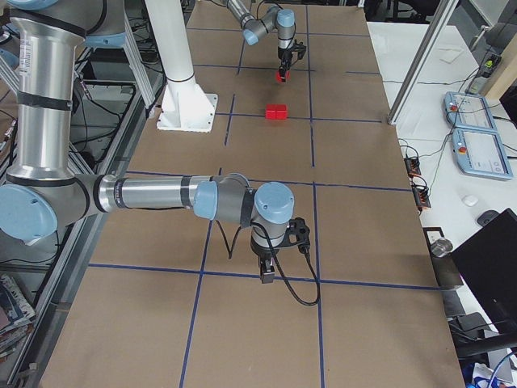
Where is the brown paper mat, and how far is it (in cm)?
(189, 304), 96.5 cm
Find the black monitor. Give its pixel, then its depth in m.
(487, 261), 0.857 m
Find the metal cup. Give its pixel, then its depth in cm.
(440, 248), 108.5 cm
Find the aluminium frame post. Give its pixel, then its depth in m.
(443, 12), 1.019 m
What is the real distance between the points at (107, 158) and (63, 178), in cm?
182.9
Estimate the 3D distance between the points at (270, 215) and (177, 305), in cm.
59.4
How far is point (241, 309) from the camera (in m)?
0.956
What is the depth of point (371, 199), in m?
1.201
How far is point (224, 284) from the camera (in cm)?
100.3
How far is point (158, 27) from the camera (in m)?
1.093
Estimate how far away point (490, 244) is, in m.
0.834
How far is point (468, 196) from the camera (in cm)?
130.8
